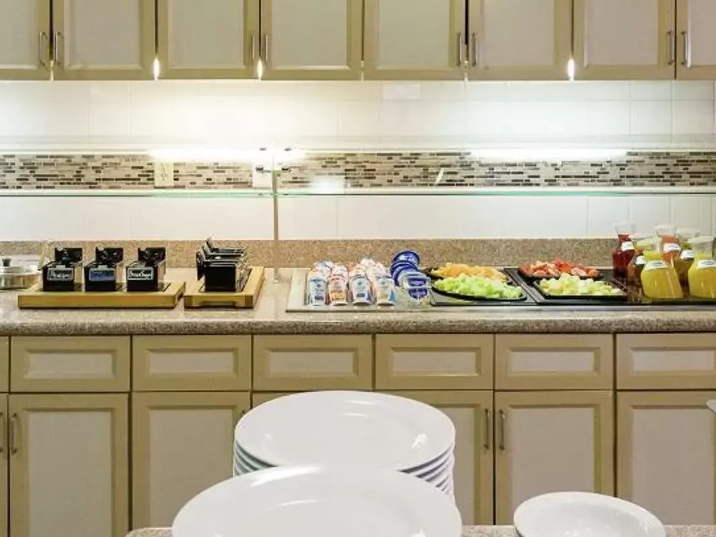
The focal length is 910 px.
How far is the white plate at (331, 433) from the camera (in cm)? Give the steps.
Edge pixels: (234, 431), (455, 435)
Physical size: about 27.2 cm
Size in pixels = sqrt((455 - 234)^2 + (435 - 431)^2) = 221 px
Depth = focal length * physical size / size in pixels = 910 * 27.2 / 221 = 112.0 cm
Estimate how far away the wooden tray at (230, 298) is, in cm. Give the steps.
Edge pixels: (185, 287), (263, 287)
Physical size: about 24.2 cm
Size in pixels = 263 - 185 = 78 px
Depth = focal length * physical size / size in pixels = 910 * 24.2 / 78 = 282.3 cm
